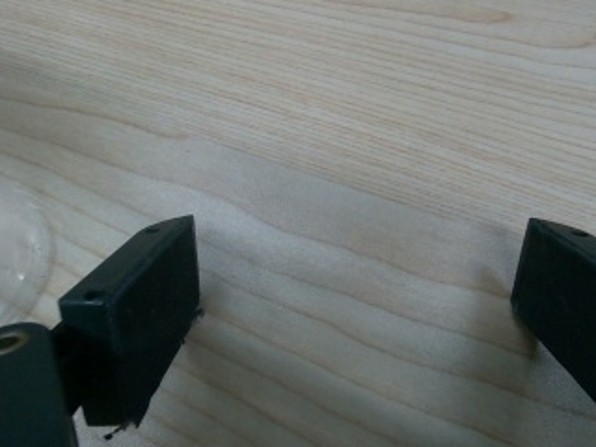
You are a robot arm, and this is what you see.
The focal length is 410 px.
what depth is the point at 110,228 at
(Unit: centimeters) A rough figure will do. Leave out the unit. 11
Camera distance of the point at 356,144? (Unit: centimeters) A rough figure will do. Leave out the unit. 12
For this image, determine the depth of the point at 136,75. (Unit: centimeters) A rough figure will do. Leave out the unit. 14
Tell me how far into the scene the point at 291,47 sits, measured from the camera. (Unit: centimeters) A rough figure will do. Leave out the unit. 15
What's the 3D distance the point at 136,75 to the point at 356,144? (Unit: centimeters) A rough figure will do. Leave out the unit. 8
